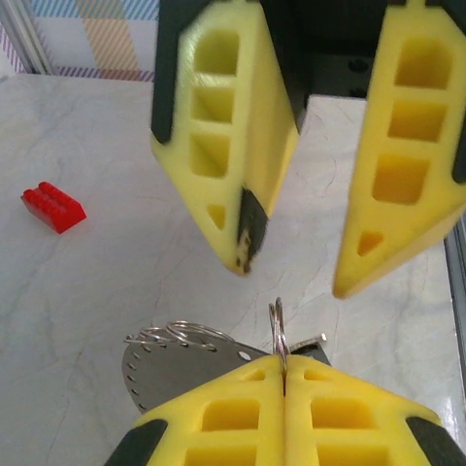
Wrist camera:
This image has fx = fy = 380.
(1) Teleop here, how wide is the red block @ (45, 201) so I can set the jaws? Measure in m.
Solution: 0.033 m
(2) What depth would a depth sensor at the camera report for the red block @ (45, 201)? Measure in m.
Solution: 0.383 m
